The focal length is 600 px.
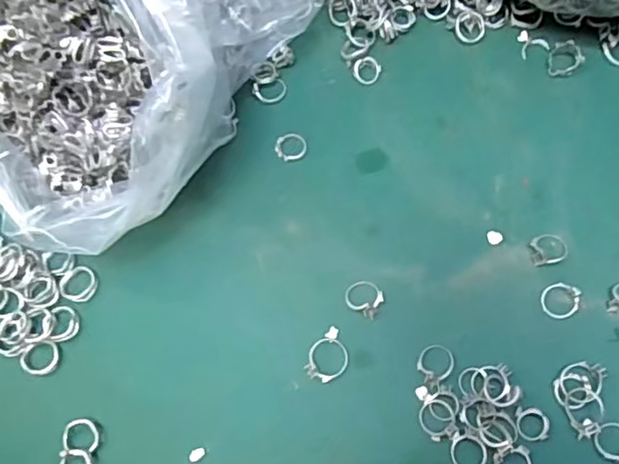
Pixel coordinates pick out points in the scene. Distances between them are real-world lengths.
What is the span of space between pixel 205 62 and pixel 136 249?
14.2 cm

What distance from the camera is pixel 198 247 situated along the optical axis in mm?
391

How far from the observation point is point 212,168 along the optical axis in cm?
41.5

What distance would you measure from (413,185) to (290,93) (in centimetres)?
11.1

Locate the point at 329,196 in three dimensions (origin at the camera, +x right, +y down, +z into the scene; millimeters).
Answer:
(13, -23, 397)

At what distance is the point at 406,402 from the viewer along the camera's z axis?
337 millimetres

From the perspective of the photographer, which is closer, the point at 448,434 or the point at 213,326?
the point at 448,434

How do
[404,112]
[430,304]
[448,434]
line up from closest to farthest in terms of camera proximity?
[448,434], [430,304], [404,112]

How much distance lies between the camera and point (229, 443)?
0.343 meters

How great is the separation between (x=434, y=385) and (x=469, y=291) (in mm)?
62

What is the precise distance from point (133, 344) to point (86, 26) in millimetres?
186

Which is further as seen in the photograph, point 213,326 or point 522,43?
point 522,43

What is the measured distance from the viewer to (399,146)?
40.1 cm

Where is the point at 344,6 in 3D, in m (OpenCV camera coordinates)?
(0.026, -0.163, 0.451)

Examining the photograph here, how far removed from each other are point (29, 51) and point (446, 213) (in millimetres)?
251

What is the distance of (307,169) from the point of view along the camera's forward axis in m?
0.406

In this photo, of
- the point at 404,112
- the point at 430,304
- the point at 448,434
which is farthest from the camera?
the point at 404,112

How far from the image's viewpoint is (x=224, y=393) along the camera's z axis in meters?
0.354

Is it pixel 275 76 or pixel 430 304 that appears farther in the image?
pixel 275 76

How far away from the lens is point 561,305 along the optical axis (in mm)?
346

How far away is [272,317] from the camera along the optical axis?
14.46 inches

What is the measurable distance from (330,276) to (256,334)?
5.7 centimetres

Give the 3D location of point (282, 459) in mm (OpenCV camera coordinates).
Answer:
(-15, 129, 335)
